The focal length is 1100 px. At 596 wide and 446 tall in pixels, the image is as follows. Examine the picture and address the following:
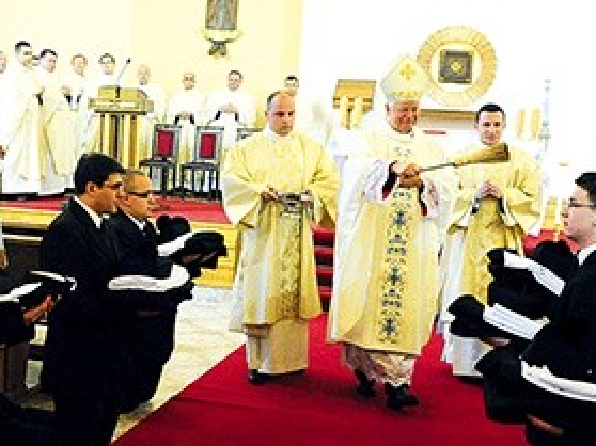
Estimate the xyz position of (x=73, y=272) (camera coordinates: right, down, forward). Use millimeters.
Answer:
(-1041, 226, 5040)

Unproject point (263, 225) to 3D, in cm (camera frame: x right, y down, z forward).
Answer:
(-22, 1, 708)

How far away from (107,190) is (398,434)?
213 cm

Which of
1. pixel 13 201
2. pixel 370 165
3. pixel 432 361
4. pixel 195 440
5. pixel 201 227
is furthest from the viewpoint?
pixel 13 201

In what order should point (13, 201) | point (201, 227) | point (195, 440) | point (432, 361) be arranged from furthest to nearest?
point (13, 201), point (201, 227), point (432, 361), point (195, 440)

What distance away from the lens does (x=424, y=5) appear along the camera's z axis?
17.1 metres

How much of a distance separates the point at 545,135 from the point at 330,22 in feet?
12.1

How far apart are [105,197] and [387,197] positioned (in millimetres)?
2144

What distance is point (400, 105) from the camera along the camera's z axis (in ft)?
23.1

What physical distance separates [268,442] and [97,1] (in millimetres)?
13754

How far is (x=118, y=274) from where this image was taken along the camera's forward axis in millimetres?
5092

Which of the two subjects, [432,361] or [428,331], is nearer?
[428,331]

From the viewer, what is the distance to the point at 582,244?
468 centimetres

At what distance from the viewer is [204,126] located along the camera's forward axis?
16768 mm

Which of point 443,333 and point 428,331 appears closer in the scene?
point 428,331

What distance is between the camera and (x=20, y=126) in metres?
15.3

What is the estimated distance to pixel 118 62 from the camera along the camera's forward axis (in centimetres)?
1836

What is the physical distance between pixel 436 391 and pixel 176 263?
2.31 metres

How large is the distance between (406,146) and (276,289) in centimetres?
123

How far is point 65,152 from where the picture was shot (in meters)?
16.1

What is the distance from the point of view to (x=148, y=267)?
17.0 feet

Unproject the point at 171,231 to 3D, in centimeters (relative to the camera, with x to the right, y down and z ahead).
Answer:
(-71, 5, 616)
